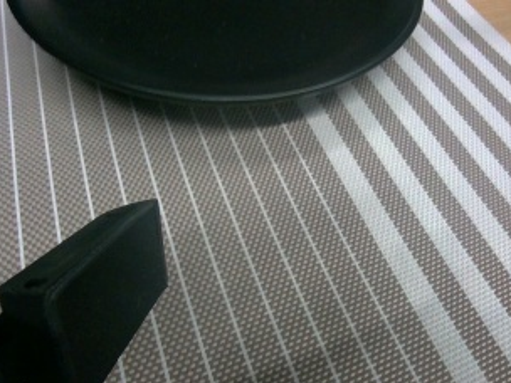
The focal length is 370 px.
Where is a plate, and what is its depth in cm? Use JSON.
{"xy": [190, 51], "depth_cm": 18.2}
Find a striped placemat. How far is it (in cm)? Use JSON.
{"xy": [347, 197], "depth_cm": 15.9}
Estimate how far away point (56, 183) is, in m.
0.15
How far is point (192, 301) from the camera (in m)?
0.13
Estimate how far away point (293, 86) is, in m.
0.15
